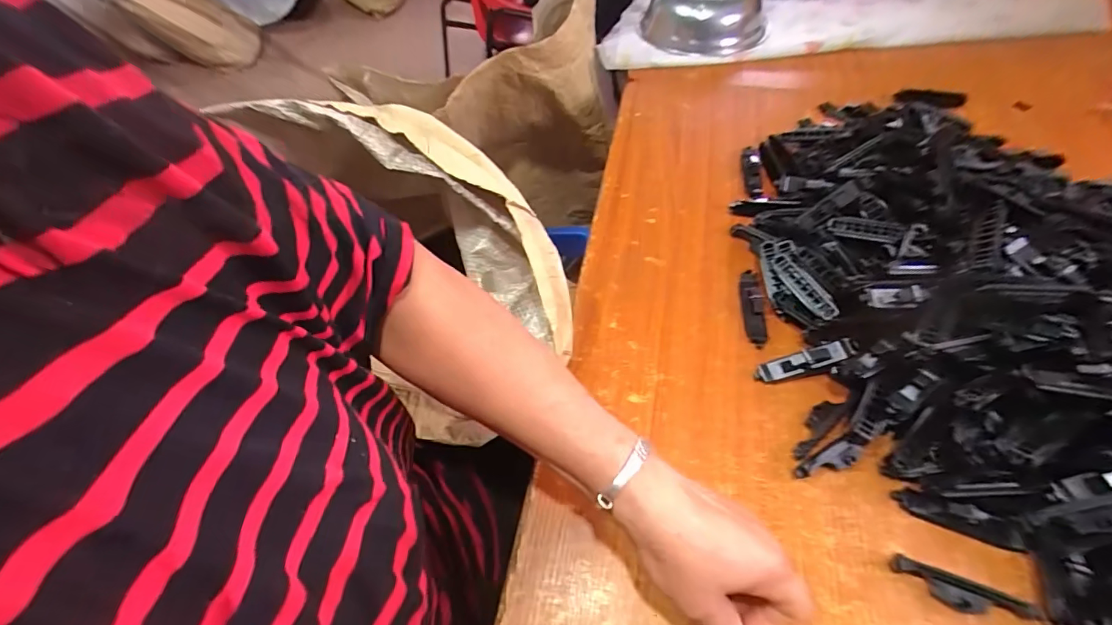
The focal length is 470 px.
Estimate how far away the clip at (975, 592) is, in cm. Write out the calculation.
Edge pixels: (888, 562), (1042, 619)
True span ~ 10.8 cm
Span in pixels = sqrt((1042 - 888)**2 + (619 - 562)**2) = 164 px
Distance from the camera = focal length * true span / span in pixels = 470 * 10.8 / 164 = 31.0 cm
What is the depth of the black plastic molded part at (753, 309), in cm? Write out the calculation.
Edge pixels: (749, 270), (757, 348)
True span ~ 7.4 cm
Span in pixels = sqrt((757 - 749)**2 + (348 - 270)**2) = 78 px
Distance from the camera = focal length * true span / span in pixels = 470 * 7.4 / 78 = 44.6 cm
